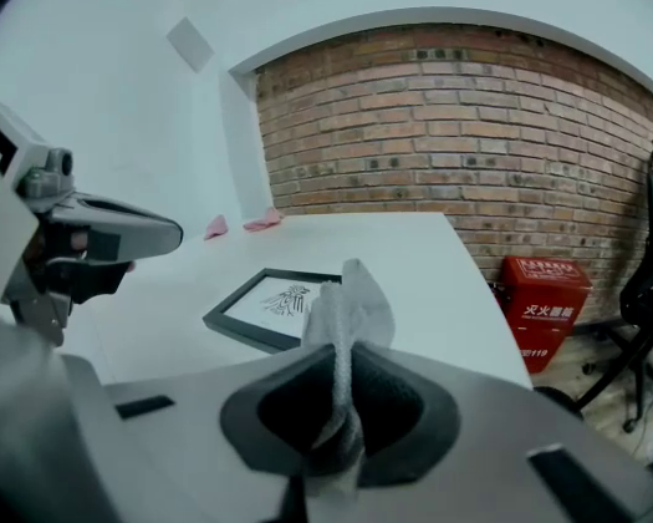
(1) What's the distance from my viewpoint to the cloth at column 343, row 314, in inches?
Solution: The depth is 4 inches.
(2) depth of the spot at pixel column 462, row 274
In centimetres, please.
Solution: Maybe 19 centimetres.
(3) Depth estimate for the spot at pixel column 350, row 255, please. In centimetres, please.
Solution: 28 centimetres from the camera.
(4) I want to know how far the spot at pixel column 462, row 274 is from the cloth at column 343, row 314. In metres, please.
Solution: Somewhere around 0.17 metres.
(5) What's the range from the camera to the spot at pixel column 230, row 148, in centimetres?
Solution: Maybe 65 centimetres.
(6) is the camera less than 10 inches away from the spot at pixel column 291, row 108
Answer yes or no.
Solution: no
